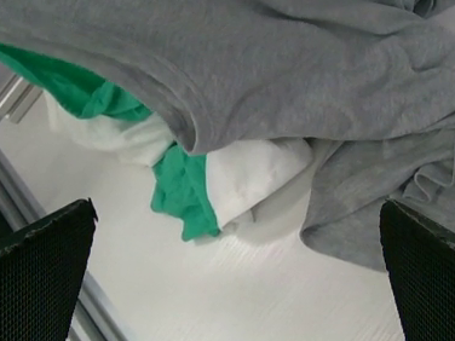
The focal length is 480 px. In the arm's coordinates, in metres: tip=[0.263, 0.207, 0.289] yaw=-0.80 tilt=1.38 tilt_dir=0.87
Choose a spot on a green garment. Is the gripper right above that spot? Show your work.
Green garment: at (179, 197)
Going straight down, the gripper lands at: (389, 320)
Offset right in the picture ≈ -0.183 m
Offset up in the picture ≈ 0.122 m
Picture right, in the arm's axes = (cos(yaw), sin(yaw)) = (cos(-0.80), sin(-0.80)) = (0.697, -0.717)
Picture up, in the arm's axes = (-sin(yaw), cos(yaw)) = (0.717, 0.697)
Move = offset right · picture right + offset up · picture up = -0.183 · (0.697, -0.717) + 0.122 · (0.717, 0.697) = (-0.040, 0.216) m
Goal = tip + move = (0.263, 0.207) + (-0.040, 0.216) = (0.223, 0.423) m
Length of the move = √((-0.040)² + 0.216²) = 0.220 m
Lined up (within 0.02 m)? 0.220 ≥ 0.02, so no
